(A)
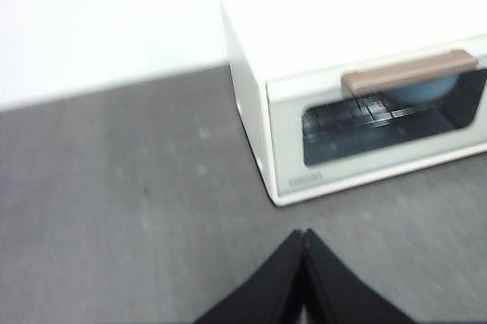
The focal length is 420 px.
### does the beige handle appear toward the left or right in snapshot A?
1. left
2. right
2

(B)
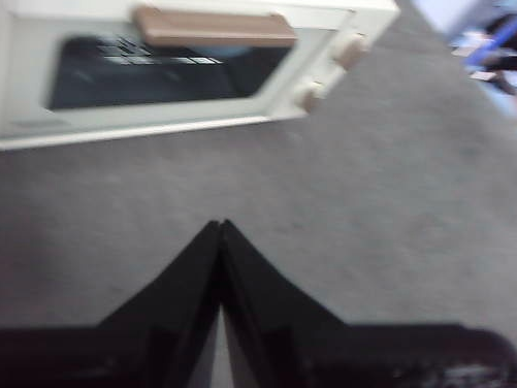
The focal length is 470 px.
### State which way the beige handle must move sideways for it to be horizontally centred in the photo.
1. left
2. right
2

